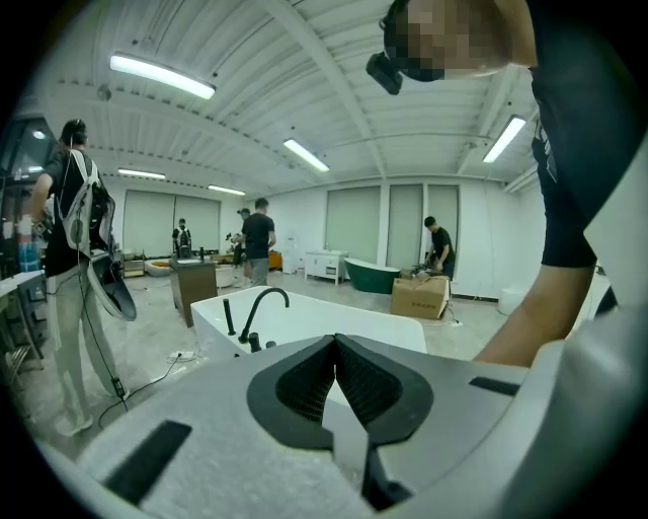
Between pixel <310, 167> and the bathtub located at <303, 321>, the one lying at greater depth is pixel <310, 167>.
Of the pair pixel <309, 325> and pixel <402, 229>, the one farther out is pixel <402, 229>.
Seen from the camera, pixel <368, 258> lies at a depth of three hundred eighty-nine centimetres.
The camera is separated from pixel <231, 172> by three hundred fifty centimetres.
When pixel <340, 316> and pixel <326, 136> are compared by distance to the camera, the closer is pixel <340, 316>.
